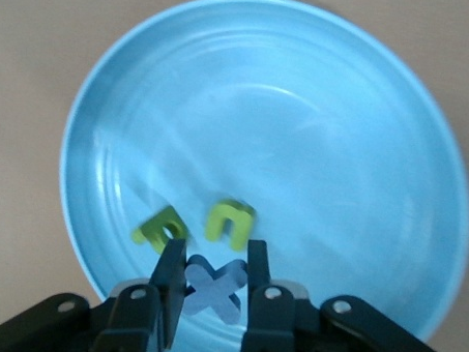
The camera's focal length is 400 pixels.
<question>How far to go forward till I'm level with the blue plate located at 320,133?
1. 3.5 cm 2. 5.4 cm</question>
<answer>1.</answer>
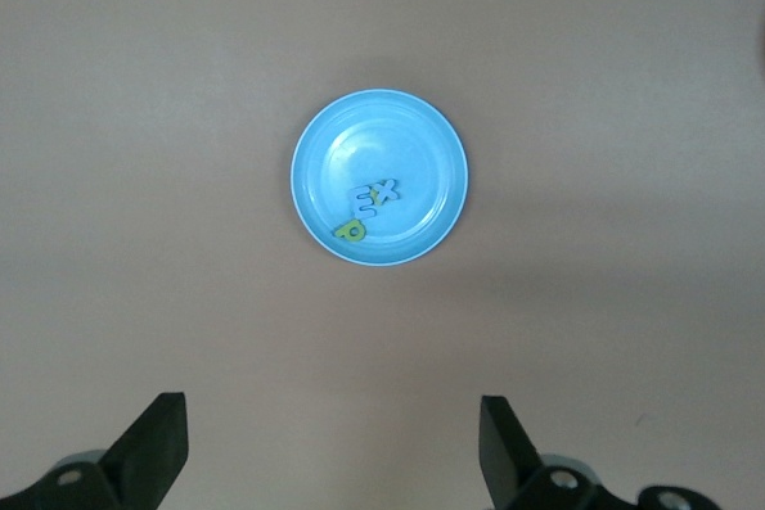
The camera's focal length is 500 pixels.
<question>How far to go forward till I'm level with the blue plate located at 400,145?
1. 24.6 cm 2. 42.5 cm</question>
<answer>2.</answer>
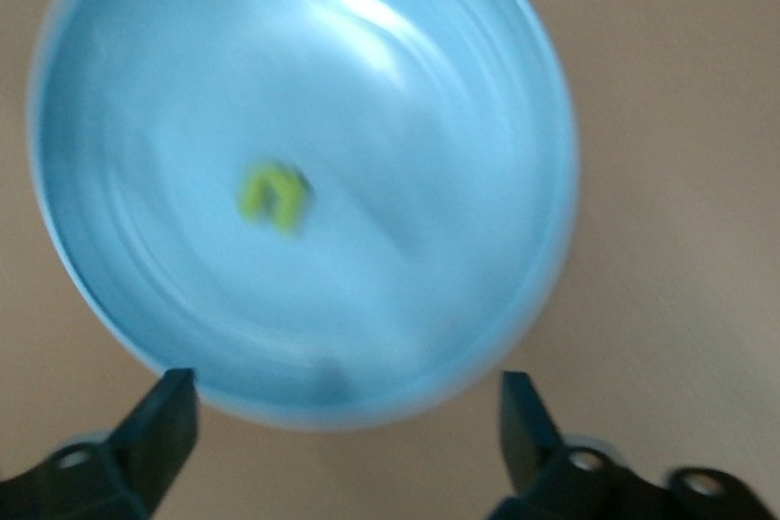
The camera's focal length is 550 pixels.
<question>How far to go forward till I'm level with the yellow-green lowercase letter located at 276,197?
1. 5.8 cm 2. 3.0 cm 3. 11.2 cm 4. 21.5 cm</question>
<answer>1.</answer>
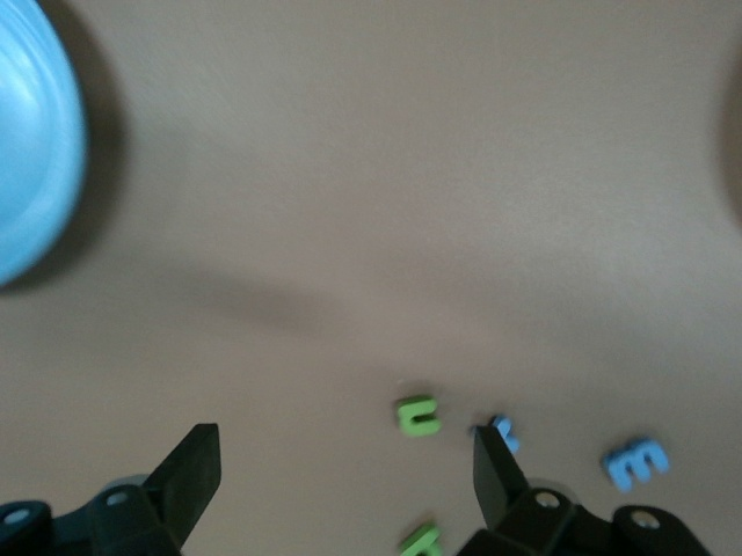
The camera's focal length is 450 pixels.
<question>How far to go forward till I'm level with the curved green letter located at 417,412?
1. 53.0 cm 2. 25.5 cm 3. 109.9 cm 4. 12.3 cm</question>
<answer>4.</answer>
